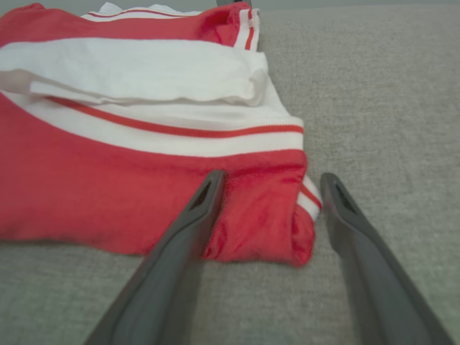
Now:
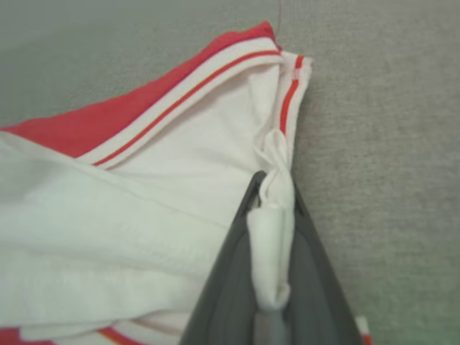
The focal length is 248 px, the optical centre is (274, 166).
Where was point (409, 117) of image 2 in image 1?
[445, 275]
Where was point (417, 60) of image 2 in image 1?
[449, 172]
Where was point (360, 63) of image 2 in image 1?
[376, 165]
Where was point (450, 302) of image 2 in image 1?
out of view
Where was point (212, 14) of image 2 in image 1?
hidden
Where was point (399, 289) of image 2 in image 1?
out of view
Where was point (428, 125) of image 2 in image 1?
out of view
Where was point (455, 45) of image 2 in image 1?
out of view
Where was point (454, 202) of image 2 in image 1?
out of view
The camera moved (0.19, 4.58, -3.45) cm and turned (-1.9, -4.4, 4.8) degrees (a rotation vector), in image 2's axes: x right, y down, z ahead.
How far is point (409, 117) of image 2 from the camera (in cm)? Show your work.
In image 1: (445, 275)
Lens distortion: too large to triangulate
Depth by eye ≈ 10.2 cm
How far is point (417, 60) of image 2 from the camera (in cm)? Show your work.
In image 1: (449, 172)
Lens distortion: small
Without the rotation = (449, 172) rotated by (1.9, 4.4, -4.8) degrees = (479, 148)
Shift in y = 148 - 60 = 88 px
Pixels from centre = 148 - 166 = -18 px
Depth = (focal length · move down - pixels from centre · move ahead) / shift = (248 · 4.58 - (-18) · (-3.45)) / 88 = (1135.84 - 62.1) / 88 = 1073.74 / 88 = 12.2 cm
